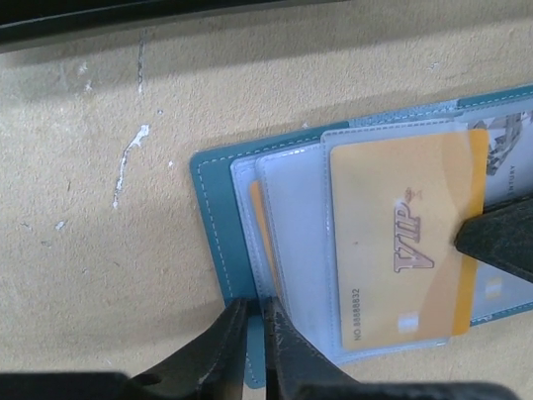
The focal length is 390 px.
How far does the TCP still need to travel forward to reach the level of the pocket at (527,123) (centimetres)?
5.5 centimetres
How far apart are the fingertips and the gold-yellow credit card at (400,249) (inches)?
2.3 inches
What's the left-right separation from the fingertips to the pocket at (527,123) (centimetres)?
10.9 centimetres right
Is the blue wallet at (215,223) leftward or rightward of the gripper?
left
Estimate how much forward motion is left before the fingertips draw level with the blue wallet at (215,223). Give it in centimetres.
1.7 centimetres
